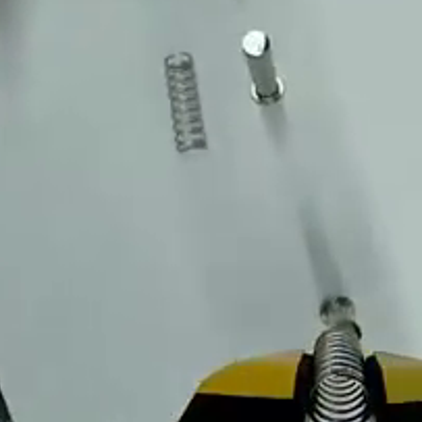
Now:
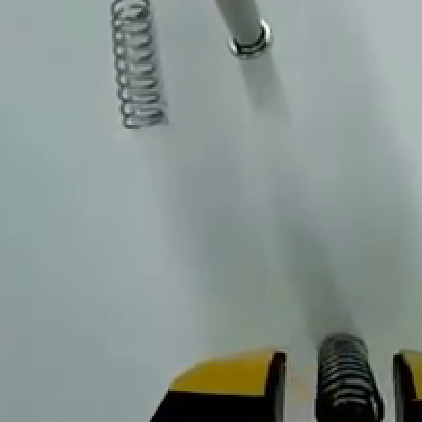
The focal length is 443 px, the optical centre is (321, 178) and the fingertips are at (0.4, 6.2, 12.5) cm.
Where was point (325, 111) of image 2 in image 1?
[324, 149]
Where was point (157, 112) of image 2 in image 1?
[200, 140]
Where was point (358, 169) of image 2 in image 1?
[353, 200]
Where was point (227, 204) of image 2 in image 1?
[251, 224]
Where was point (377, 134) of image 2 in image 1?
[361, 168]
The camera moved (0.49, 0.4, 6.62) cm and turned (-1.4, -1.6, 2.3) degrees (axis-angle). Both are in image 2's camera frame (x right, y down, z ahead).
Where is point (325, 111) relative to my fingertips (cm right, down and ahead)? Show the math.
Same point in image 1: (324, 149)
Lens distortion: small
Without the rotation = (324, 149) rotated by (1.4, 1.6, -2.3) degrees = (335, 138)
Shift in y = 138 - 111 = 27 px
Pixels from centre = 138 - 178 = -40 px
Depth = (focal length · move down - pixels from centre · move ahead) / shift = (443 · 0.4 - (-40) · 6.62) / 27 = (177.2 - (-264.8)) / 27 = 442 / 27 = 16.4 cm
Right of the camera = (x - centre x) · depth / focal length = (325 - 321) · 16.4 / 443 = 0.1 cm
Down from the camera = (y - centre y) · depth / focal length = (111 - 178) · 16.4 / 443 = -2.5 cm
From the fingertips = (right, down, depth) - fingertips = (0.1, -2.5, 16.4) - (0.4, 6.2, 12.5) = (-0.3, -8.7, 3.9) cm
Is that point where the fingertips would close? no
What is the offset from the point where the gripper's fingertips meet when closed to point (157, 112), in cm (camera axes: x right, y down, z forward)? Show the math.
Same point in image 1: (200, 140)
Lens distortion: too large to triangulate
Estimated depth ≈ 15.8 cm
Right of the camera ≈ -6.2 cm
Down from the camera ≈ -2.5 cm
From the fingertips = (right, down, depth) - fingertips = (-6.2, -2.5, 15.8) - (0.4, 6.2, 12.5) = (-6.6, -8.7, 3.3) cm
Is that point where the fingertips would close? no
